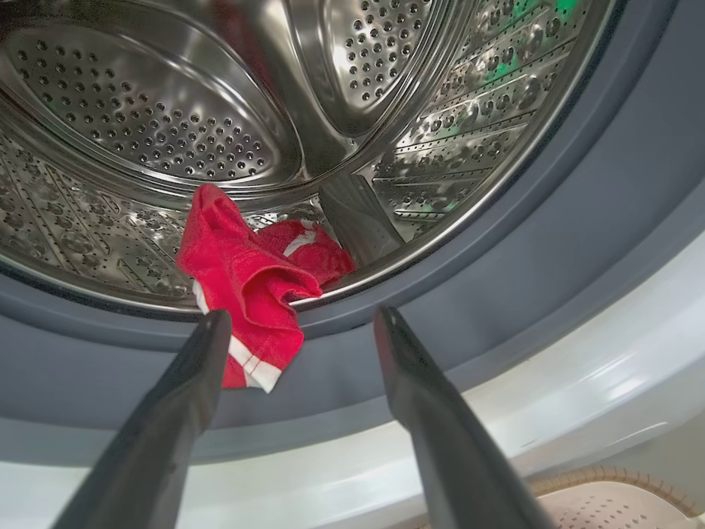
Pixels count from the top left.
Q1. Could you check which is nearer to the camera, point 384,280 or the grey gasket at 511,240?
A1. grey gasket at 511,240

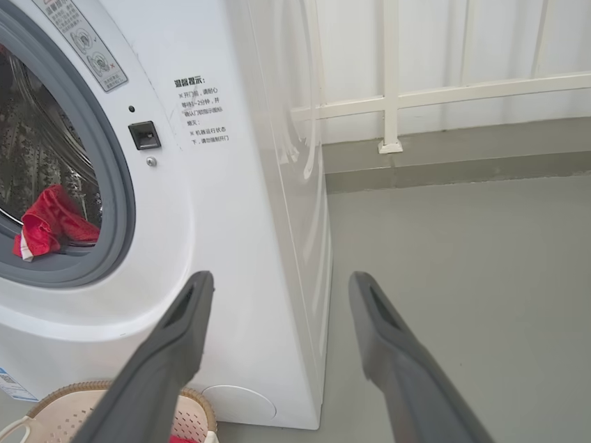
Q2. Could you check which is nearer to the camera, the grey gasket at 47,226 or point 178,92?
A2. point 178,92

